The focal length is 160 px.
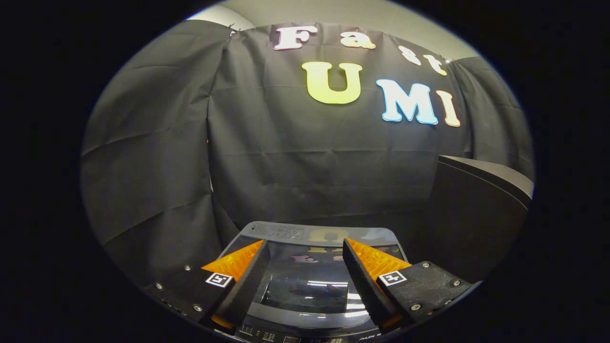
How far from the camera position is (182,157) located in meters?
0.469

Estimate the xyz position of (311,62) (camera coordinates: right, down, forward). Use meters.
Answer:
(0.014, -0.727, 0.631)

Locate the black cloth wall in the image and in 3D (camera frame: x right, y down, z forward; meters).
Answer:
[295,157], at (-0.064, -0.107, 0.725)

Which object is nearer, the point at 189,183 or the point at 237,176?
the point at 189,183

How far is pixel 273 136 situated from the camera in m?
0.692

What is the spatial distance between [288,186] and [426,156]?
789mm

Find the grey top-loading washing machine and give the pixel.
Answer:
(280, 232)

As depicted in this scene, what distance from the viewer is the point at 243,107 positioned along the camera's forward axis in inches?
24.41

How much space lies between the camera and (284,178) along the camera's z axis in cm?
73.9

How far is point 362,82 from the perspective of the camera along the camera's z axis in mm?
662

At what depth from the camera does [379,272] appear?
8.1cm

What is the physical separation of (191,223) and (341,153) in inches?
30.63

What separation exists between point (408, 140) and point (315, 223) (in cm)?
72.2

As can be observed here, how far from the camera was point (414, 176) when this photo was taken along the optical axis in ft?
2.392

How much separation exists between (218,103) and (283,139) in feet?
1.305

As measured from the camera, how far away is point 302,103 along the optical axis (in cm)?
68.3

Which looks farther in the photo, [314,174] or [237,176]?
[314,174]

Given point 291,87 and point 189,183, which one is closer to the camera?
point 189,183

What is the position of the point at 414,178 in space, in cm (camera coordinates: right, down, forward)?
(58.9, 0.4, 73.1)
